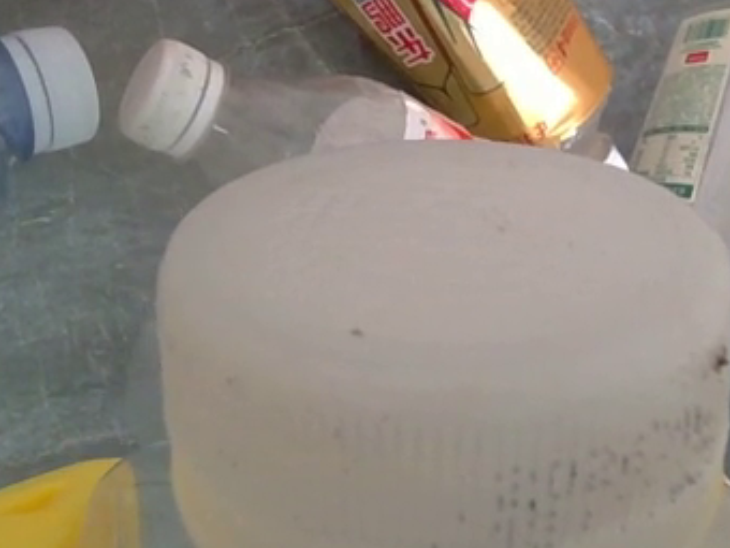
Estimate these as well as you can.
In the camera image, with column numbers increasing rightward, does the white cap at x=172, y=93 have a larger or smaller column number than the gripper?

Smaller

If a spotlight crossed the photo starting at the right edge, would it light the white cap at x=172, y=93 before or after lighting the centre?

After

